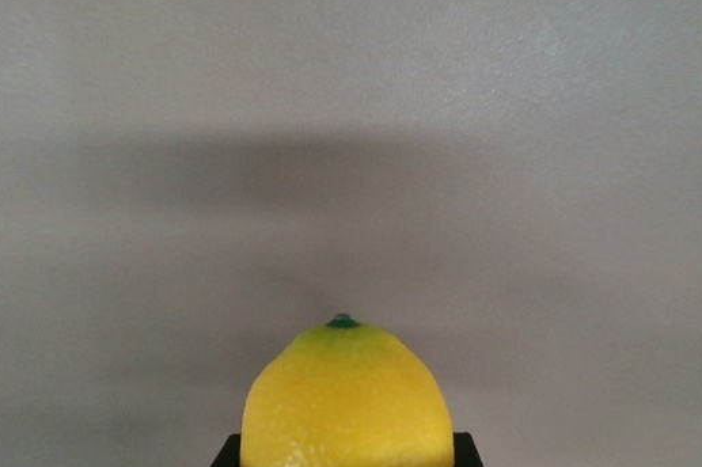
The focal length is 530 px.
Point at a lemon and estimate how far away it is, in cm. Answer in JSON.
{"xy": [346, 447], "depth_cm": 11.3}
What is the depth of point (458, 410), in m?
0.241
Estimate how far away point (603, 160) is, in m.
0.207
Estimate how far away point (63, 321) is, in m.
0.240
